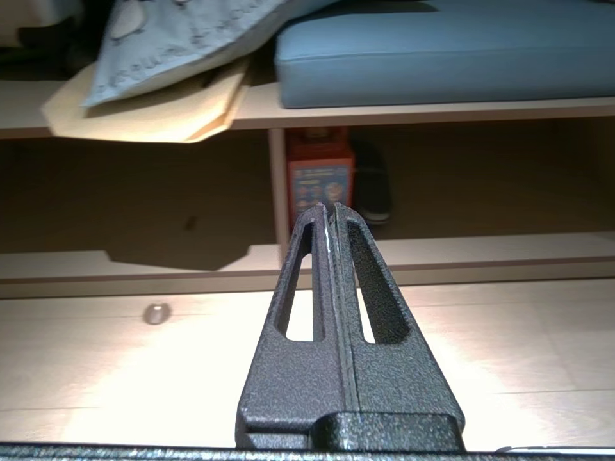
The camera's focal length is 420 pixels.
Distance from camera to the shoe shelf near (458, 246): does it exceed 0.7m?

yes

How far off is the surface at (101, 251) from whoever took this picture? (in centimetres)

90.9

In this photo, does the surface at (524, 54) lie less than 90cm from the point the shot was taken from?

yes

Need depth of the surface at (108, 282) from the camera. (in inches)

34.6

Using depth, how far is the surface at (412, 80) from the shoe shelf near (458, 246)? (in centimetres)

41.7

